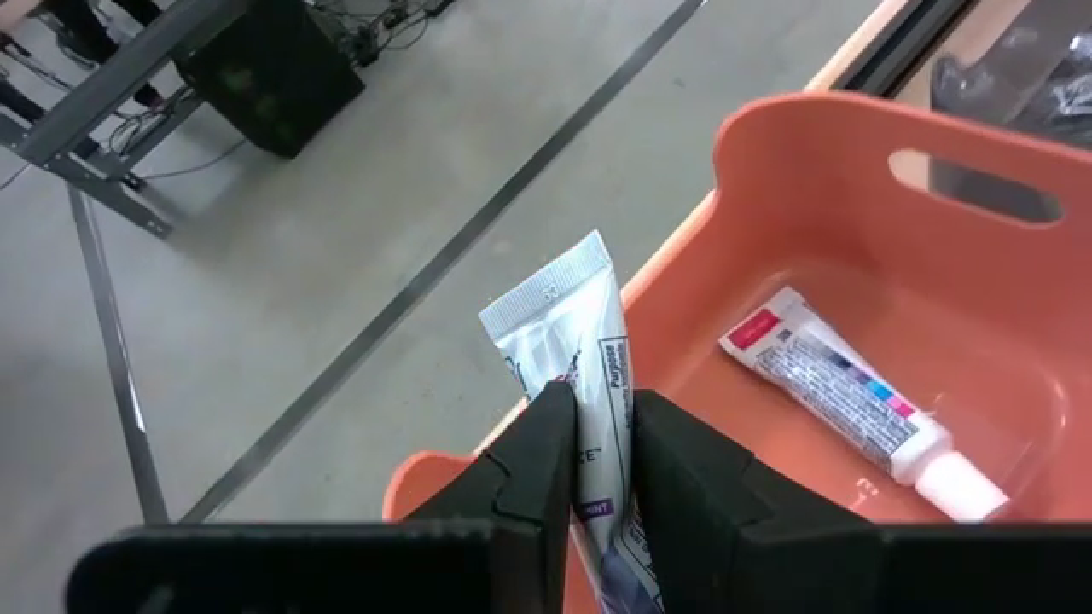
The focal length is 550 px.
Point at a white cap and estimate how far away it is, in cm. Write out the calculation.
Pixel: (952, 485)
Endpoints: (942, 510), (979, 471)
Size in pixels = √((979 − 942)² + (510 − 471)²) = 54 px
Actual size ≈ 1.6 cm
Depth = focal length × actual size / size in pixels = 550 × 1.6 / 54 = 16.3 cm
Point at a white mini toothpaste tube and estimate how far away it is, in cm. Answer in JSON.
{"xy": [782, 341], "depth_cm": 20.7}
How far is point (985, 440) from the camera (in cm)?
17.8
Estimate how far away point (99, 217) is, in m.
2.650
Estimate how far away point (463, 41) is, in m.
2.121
